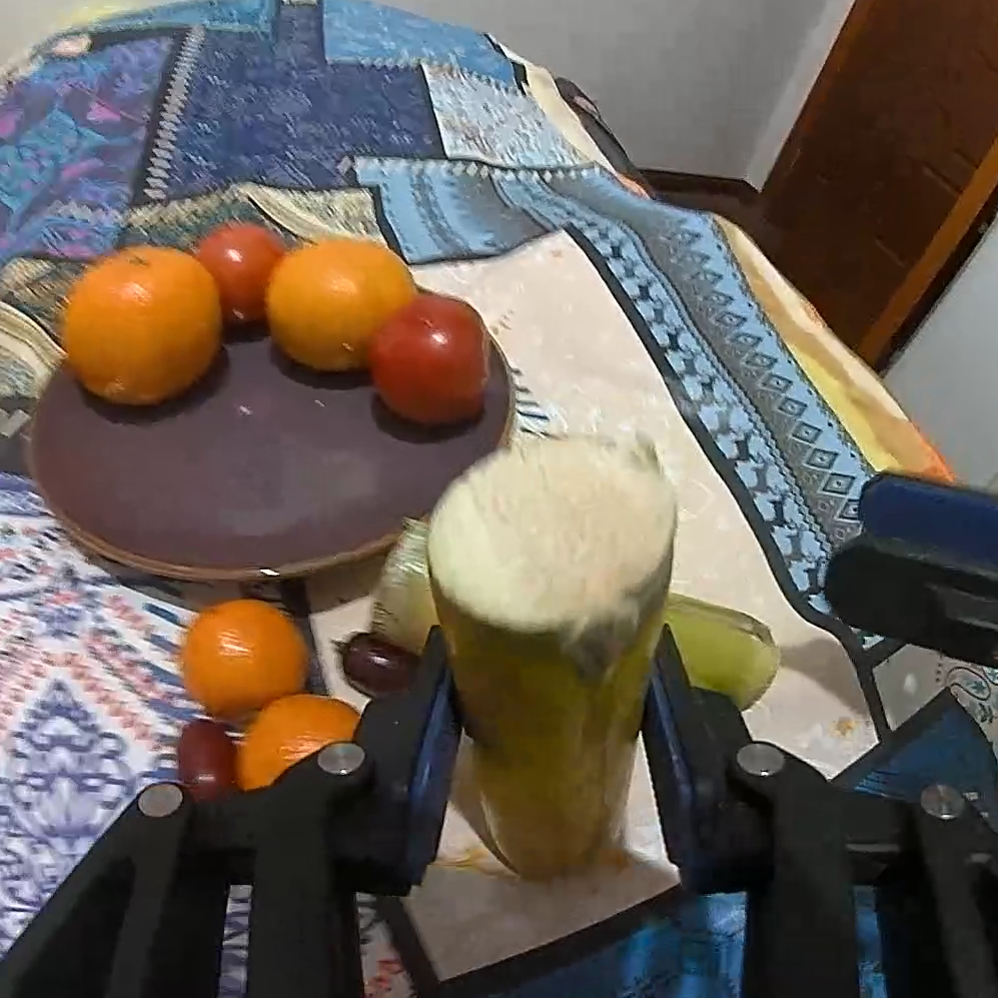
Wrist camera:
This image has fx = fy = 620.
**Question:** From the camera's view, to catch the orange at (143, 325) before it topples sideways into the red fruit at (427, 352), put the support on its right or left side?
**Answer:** right

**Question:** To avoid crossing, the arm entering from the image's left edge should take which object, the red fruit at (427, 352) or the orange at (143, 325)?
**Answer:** the orange

